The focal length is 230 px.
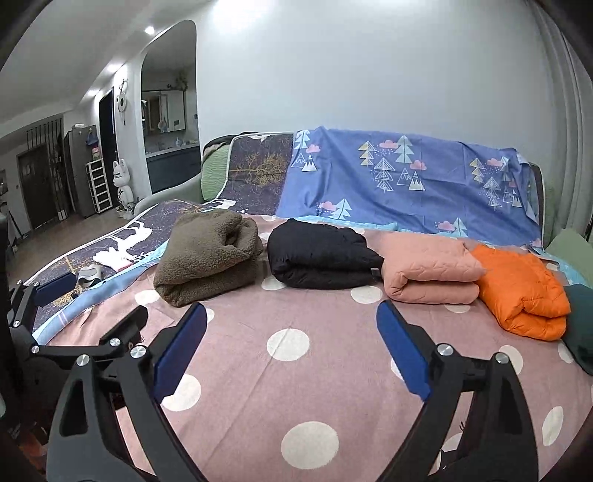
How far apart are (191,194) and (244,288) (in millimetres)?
1151

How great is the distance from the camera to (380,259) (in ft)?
1.608

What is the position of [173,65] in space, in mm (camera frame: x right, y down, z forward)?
(-1805, -2675, 2319)

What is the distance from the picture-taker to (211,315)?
1.370 ft

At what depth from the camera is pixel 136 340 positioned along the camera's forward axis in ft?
0.371

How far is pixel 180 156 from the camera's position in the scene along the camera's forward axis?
8.929ft

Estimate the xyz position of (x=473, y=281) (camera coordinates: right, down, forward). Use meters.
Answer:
(0.412, 0.088, 0.401)

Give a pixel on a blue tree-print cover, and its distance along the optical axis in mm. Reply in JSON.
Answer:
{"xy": [408, 185], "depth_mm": 977}

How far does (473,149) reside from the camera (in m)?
0.827

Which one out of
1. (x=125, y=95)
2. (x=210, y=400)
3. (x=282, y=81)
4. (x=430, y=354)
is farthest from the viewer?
(x=125, y=95)

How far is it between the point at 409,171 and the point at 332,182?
39.5 cm

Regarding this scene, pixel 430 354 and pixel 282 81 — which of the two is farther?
pixel 282 81

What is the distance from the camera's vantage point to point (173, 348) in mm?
85

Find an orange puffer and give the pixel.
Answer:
[523, 293]

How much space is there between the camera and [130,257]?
2.047 ft

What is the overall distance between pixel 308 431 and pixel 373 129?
128.7 cm

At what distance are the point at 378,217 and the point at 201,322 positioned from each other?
101.5 centimetres

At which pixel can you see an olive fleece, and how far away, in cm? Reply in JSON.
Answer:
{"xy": [209, 256], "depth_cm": 44.4}

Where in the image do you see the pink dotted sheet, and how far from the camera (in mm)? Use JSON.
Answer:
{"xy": [297, 382], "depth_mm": 283}

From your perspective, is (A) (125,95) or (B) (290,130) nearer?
(B) (290,130)

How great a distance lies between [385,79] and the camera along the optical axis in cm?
96.3
